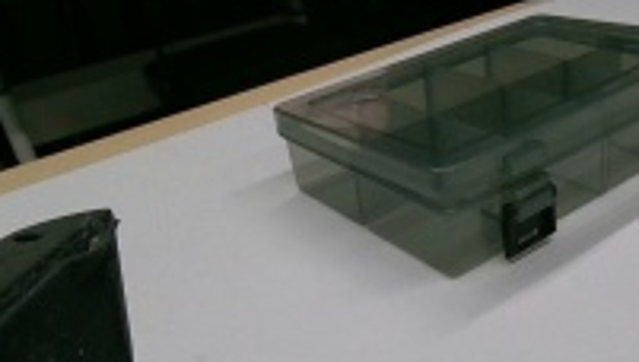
Q: How far from the camera would you say the spot at pixel (475, 331) is? Roughly is fine.
A: Its depth is about 243 millimeters.
Q: Order the spot at pixel (424, 77) and the spot at pixel (631, 147) by distance to the camera: which is closest?
A: That would be the spot at pixel (631, 147).
Q: What's the camera's distance to the spot at pixel (392, 106)? Roughly is fine.
A: 352 millimeters from the camera.
Q: Would the spot at pixel (389, 112) be more than 100 millimeters from the camera in this shot? Write 1 for yes and 0 for no.
A: 1
Q: What is the distance between the spot at pixel (376, 230) and the spot at pixel (475, 331), measured point to point? Roughly is fine.
A: roughly 86 millimeters
Q: distance from the spot at pixel (631, 147) to the spot at pixel (424, 77)? Roughly is fine.
A: That's roughly 129 millimeters.
Q: If I drew a straight line from the spot at pixel (392, 106) to the spot at pixel (389, 112), how long would it be? Roughly is fine.
A: Close to 7 millimeters.
Q: Is the spot at pixel (46, 131) further back in the scene than the spot at pixel (376, 230)? Write 1 for yes and 0 for no.
A: 1
